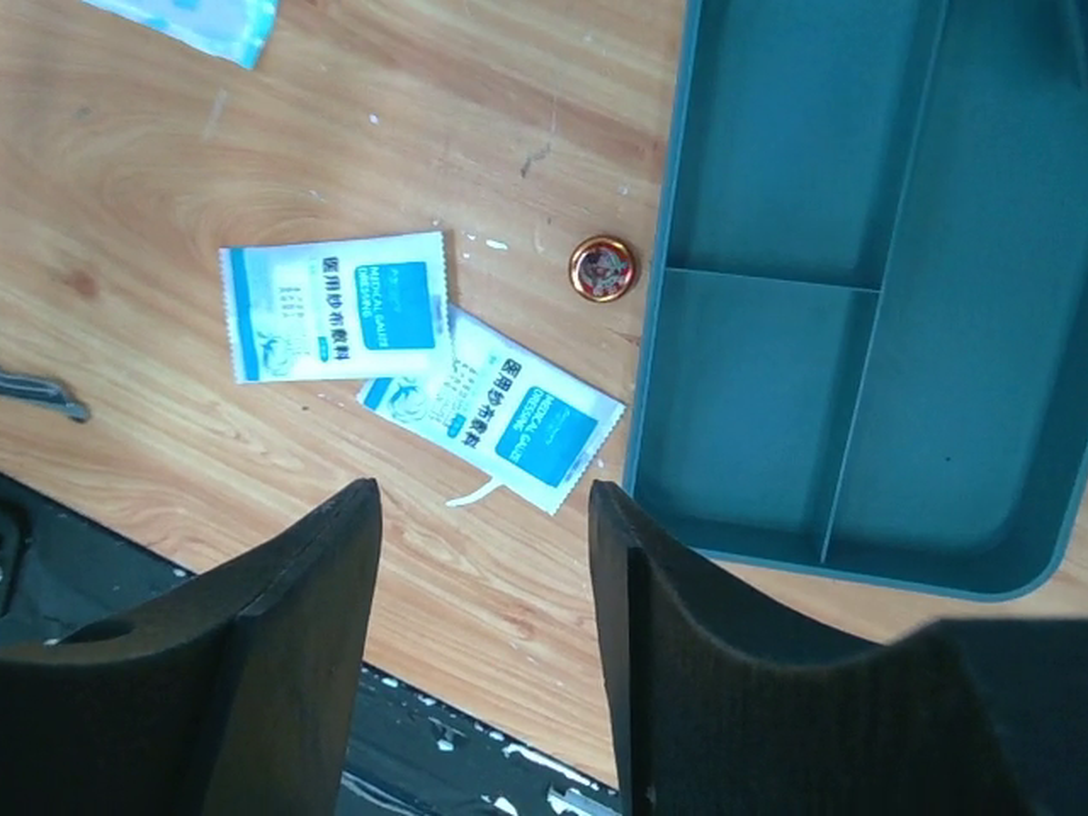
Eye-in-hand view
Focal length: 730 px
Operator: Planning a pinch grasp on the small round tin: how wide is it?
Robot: Around 2.6 centimetres across.
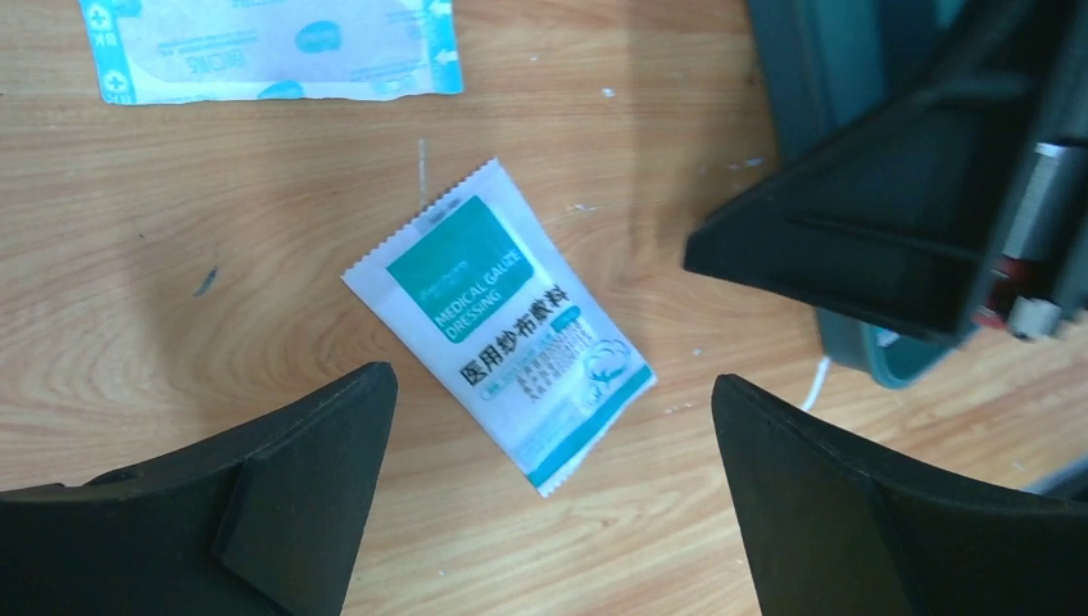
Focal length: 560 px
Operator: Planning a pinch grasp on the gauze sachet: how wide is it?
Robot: Around 5.6 centimetres across.
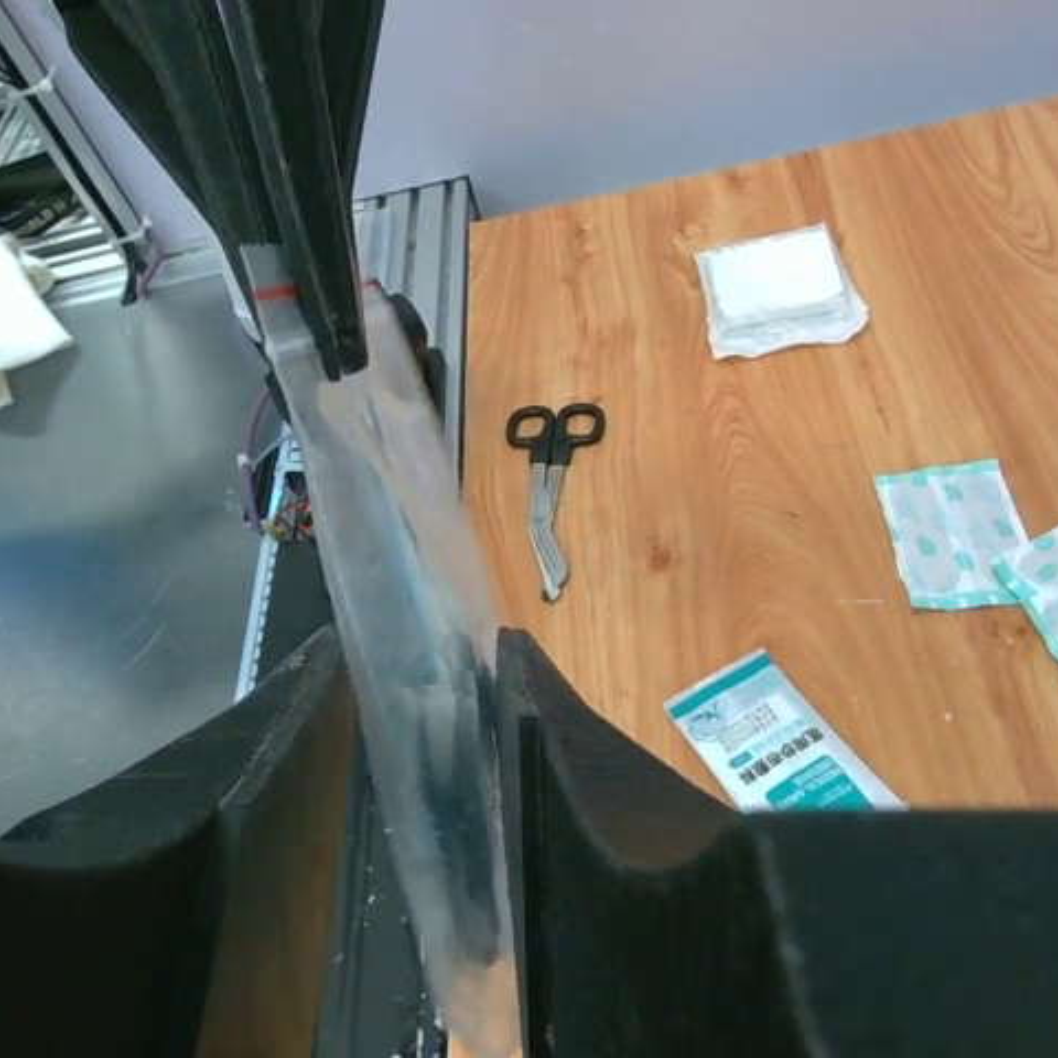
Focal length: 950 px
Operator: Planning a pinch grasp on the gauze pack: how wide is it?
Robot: Around 8.9 centimetres across.
